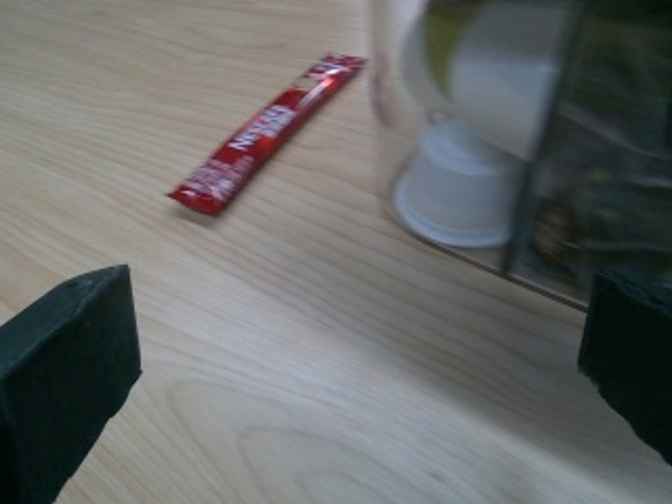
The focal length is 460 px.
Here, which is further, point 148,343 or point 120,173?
point 120,173

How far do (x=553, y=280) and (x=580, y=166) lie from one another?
42 millimetres

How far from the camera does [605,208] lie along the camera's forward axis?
133 mm

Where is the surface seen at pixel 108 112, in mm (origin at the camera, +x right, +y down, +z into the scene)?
(-142, -87, 278)

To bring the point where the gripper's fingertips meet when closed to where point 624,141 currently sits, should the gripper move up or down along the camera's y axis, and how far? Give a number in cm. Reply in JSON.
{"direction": "up", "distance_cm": 3.5}

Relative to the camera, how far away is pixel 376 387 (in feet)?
0.459

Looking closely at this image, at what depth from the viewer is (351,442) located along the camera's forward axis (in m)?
0.130

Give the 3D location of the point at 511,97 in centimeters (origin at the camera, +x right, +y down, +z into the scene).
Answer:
(5.1, -4.5, 13.3)

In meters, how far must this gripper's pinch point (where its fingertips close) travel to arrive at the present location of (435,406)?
0.051

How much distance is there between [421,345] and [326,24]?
27.5 cm

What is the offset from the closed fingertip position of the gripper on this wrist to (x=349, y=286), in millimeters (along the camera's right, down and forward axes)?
(0, 6, 55)

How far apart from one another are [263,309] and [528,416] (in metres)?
0.091

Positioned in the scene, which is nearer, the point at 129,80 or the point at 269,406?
the point at 269,406

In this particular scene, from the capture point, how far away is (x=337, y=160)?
0.722ft

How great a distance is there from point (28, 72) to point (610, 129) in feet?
1.272

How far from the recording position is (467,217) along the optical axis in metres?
0.166

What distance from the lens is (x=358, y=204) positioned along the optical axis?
0.649 ft

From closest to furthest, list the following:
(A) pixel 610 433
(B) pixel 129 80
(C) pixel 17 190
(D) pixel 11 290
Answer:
(A) pixel 610 433 → (D) pixel 11 290 → (C) pixel 17 190 → (B) pixel 129 80

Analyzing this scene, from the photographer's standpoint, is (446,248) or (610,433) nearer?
(610,433)

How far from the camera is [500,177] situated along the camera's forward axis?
0.505 feet

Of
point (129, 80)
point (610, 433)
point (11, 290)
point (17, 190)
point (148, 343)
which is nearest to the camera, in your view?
point (610, 433)

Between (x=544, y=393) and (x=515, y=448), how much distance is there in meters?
0.019

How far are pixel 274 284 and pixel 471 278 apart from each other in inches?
2.84

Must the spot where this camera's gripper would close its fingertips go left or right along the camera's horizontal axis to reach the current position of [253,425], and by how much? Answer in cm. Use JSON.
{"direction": "left", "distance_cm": 3.0}

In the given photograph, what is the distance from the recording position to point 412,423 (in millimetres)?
132

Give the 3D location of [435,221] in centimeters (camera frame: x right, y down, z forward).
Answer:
(3.8, -1.2, 17.4)

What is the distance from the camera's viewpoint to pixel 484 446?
0.413 ft
